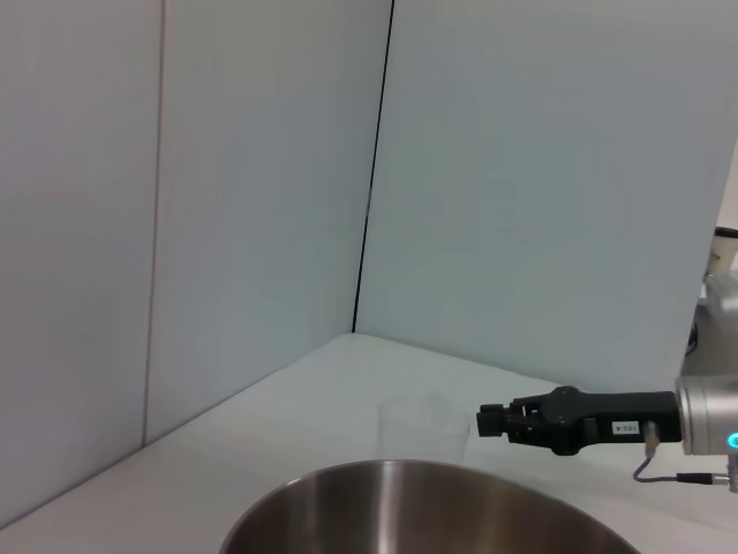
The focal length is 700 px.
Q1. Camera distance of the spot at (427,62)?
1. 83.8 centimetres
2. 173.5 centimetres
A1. 1

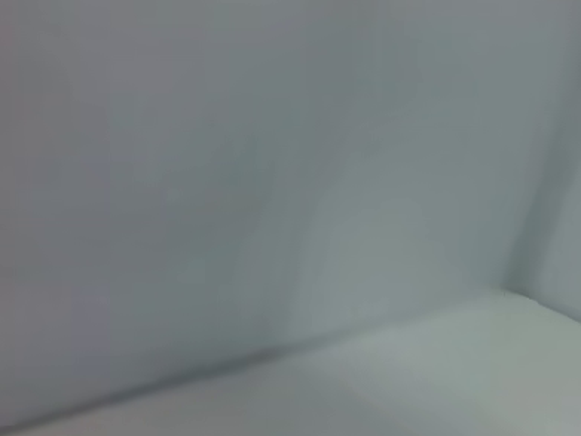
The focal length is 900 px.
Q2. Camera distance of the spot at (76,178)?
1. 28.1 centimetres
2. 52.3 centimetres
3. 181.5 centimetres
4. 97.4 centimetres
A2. 2

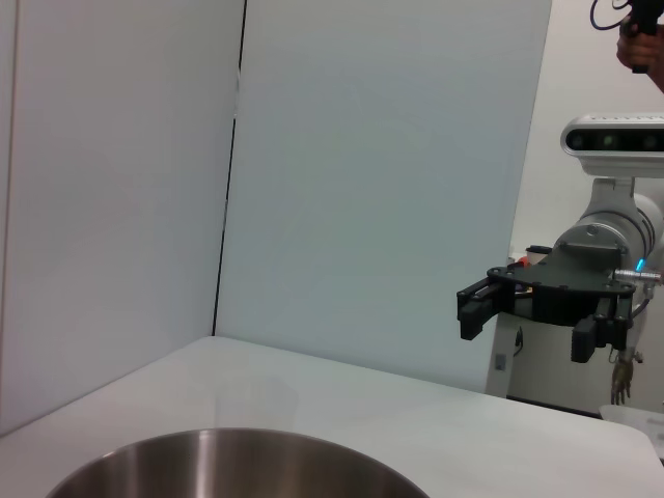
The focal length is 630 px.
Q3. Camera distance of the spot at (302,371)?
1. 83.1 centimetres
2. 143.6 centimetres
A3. 1

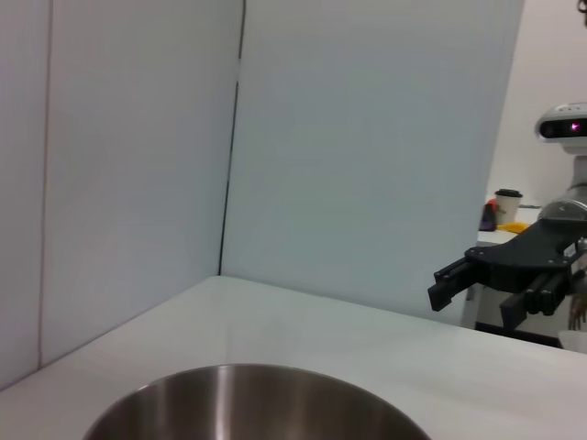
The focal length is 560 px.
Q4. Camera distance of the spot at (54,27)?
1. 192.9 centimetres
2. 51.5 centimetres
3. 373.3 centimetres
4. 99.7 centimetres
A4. 2

